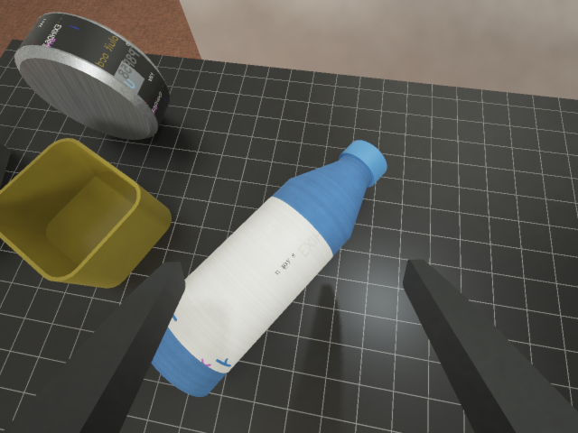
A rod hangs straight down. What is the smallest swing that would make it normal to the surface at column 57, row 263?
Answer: about 90°
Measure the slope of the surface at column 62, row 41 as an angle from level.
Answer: about 12°
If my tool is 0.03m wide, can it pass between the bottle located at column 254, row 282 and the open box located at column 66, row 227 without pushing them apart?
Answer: yes
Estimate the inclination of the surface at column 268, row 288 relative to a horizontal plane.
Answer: about 33°
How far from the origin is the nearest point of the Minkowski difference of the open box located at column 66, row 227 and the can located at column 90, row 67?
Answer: about 0.03m
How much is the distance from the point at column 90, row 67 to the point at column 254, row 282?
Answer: about 0.15m
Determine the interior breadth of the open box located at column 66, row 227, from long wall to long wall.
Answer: about 0.07m
